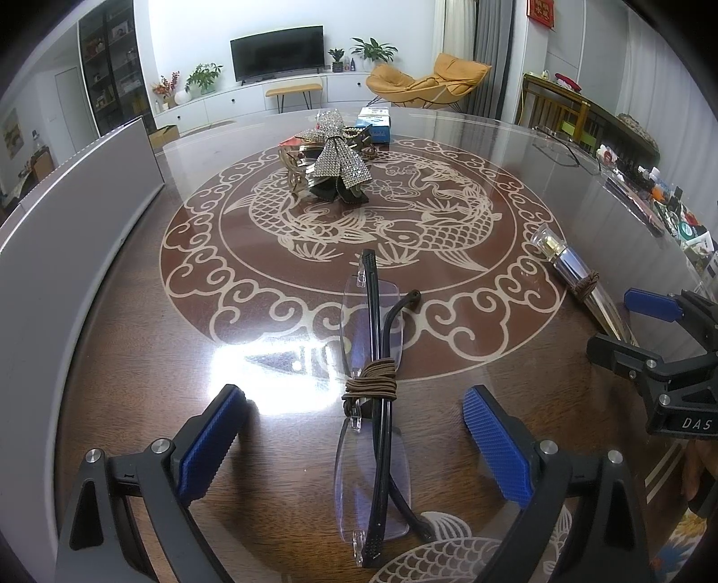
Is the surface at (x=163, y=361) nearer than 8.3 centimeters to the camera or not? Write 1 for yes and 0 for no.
0
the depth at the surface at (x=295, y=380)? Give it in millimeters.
123 millimeters
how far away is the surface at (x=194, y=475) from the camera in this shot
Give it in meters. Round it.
0.06 meters
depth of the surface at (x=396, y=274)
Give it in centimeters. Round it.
16 centimeters
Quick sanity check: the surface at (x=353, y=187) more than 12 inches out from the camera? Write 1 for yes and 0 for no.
0
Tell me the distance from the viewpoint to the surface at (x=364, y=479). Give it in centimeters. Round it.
10 centimeters
